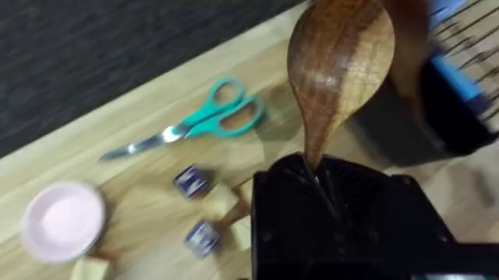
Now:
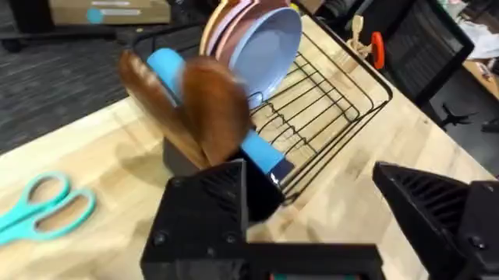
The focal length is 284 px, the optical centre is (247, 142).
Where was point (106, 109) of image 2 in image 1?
[269, 22]
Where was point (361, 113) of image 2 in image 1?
out of view
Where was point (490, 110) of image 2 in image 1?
out of view
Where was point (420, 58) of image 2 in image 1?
out of view
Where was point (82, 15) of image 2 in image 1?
out of view
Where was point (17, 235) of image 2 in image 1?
[208, 128]
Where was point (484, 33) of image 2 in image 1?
out of view
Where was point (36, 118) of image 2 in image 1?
[175, 46]
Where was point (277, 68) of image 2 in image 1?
out of view
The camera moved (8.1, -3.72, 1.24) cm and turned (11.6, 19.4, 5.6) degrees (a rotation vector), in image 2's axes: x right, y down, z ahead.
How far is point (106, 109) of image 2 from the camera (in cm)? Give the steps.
In image 1: (269, 22)
Lens distortion: small
Corrected for the turn = (269, 22) rotated by (-11.6, -19.4, -5.6) degrees = (164, 86)
Shift in x = 164 - 106 = 58 px
Pixels from centre = 164 - 247 = -83 px
Depth = (focal length · move right - pixels from centre · move ahead) / shift = (284 · 8.1 - (-83) · 1.24) / 58 = (2300.4 - (-102.92)) / 58 = 2403.32 / 58 = 41.4 cm
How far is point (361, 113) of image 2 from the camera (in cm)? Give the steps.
In image 1: out of view, so can't triangulate
Depth by eye ≈ 64.4 cm
